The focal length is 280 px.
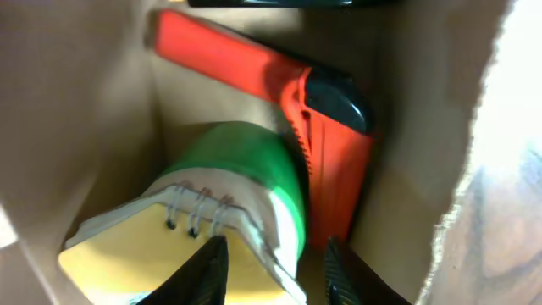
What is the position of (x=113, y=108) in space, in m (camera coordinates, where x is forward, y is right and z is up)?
(0.141, -0.082, 0.023)

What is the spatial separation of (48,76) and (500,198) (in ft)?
0.826

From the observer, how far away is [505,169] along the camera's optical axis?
0.167m

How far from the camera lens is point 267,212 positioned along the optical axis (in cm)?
11.6

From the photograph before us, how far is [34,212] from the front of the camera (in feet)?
0.336

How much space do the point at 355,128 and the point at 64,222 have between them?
0.131 m

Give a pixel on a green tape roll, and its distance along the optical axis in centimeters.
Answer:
[255,157], 13.8 centimeters

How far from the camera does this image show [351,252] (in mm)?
79

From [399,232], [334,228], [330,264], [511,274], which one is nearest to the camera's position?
[330,264]

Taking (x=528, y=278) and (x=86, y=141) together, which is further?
(x=528, y=278)

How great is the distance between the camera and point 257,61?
12.7 cm

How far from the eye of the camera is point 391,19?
0.446 ft

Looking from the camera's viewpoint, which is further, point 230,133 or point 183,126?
point 183,126

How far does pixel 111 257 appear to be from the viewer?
108mm

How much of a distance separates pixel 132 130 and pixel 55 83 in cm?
5.1

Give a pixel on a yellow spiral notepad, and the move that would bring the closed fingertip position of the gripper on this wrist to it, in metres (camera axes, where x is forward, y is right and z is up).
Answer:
[136,255], offset (0.010, -0.051, -0.006)

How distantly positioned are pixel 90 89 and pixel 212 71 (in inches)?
2.22

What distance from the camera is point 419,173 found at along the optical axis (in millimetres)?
93

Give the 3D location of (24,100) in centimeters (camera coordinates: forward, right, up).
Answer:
(9.7, -8.8, 1.9)
